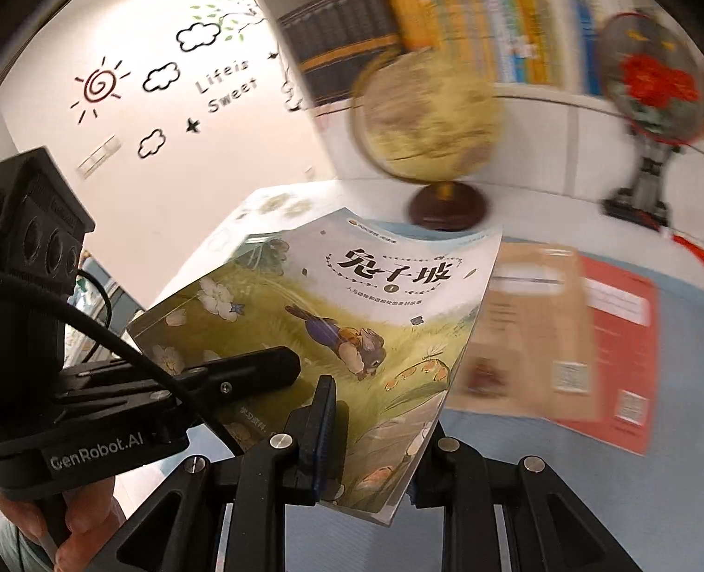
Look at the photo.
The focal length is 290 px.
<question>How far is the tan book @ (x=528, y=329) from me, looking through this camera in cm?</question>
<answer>24 cm.</answer>
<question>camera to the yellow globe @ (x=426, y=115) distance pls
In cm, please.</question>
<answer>25 cm.</answer>
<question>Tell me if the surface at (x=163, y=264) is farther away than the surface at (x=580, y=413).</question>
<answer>Yes.</answer>
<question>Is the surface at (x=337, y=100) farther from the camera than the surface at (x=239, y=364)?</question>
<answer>Yes.</answer>
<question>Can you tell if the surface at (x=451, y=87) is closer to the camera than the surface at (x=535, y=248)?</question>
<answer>Yes.</answer>
